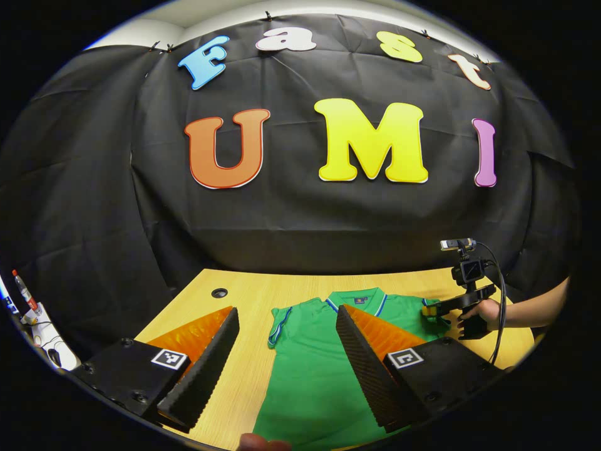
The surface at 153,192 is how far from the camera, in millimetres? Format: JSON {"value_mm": 577}
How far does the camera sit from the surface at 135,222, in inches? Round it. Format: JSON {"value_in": 22}
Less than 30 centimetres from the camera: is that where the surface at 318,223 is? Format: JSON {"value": false}
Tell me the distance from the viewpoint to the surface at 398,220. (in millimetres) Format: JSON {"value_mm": 574}
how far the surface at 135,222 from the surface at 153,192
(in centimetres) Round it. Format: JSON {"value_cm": 14}
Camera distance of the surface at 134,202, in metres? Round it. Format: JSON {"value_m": 0.54}
